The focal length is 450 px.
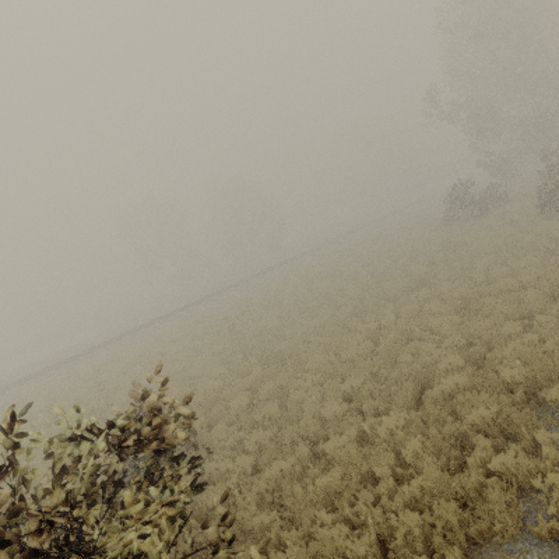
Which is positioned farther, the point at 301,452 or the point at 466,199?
the point at 466,199

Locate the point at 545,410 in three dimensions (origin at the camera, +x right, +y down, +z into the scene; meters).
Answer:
(4.71, 2.30, 7.58)

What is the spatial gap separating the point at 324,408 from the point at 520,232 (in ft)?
49.0

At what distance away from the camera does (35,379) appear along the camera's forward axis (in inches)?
1266

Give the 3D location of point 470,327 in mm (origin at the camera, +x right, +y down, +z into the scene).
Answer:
(5091, 1271, 11462)

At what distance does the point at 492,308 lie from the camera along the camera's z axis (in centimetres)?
1235

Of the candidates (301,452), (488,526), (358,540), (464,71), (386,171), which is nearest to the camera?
(488,526)

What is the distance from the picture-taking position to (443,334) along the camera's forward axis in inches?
452

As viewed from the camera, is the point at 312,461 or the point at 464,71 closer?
the point at 312,461

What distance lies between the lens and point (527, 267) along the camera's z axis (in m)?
13.8

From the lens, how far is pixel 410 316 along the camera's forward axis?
1490cm

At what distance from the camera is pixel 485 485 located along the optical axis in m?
6.47

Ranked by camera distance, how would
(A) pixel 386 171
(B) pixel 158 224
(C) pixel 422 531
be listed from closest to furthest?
(C) pixel 422 531
(B) pixel 158 224
(A) pixel 386 171

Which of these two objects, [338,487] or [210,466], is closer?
[338,487]

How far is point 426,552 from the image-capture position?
19.7 ft

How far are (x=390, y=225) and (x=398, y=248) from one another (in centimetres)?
1698

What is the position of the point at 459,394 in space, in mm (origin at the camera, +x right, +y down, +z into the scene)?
(3548, 2244, 8609)

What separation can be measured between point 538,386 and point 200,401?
1045 cm

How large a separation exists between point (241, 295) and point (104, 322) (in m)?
34.5
